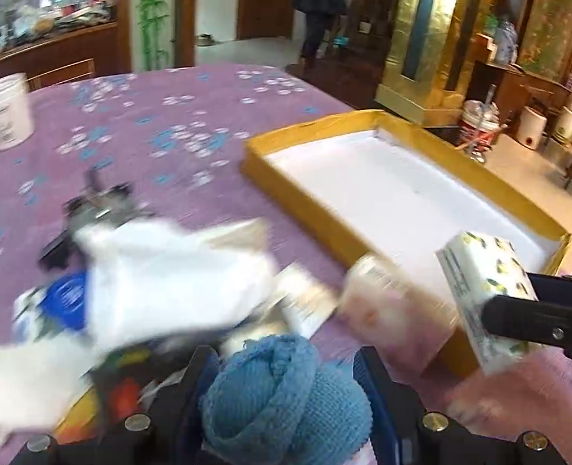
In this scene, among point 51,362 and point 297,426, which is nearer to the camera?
point 297,426

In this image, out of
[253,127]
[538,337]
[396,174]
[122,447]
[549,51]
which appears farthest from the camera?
[549,51]

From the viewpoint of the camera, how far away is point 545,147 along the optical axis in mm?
3022

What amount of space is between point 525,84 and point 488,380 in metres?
3.565

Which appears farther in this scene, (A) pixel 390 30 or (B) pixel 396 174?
(A) pixel 390 30

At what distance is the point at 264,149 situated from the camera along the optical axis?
0.390 m

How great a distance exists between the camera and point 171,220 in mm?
315

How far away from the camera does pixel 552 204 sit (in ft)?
6.788

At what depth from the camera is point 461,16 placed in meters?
1.612

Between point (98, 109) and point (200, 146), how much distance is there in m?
0.258

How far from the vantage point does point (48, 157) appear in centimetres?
39.7

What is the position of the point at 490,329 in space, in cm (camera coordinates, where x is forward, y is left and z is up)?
(13.8, -9.5, -4.3)

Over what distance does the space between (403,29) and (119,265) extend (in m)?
2.354

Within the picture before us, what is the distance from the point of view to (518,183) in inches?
86.50

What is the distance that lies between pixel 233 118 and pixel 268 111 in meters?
0.065

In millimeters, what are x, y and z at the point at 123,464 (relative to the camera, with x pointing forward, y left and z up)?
(56, 35, -49)

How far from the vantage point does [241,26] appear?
434.5 cm

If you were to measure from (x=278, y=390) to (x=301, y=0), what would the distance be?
334.0 cm

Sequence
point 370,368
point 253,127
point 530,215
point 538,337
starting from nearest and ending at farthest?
point 370,368 < point 538,337 < point 530,215 < point 253,127

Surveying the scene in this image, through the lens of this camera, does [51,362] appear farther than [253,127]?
No

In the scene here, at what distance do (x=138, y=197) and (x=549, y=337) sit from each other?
14.14 inches

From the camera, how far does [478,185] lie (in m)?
0.381

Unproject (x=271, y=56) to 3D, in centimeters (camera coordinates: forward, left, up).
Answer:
(380.6, 17.4, 211.9)
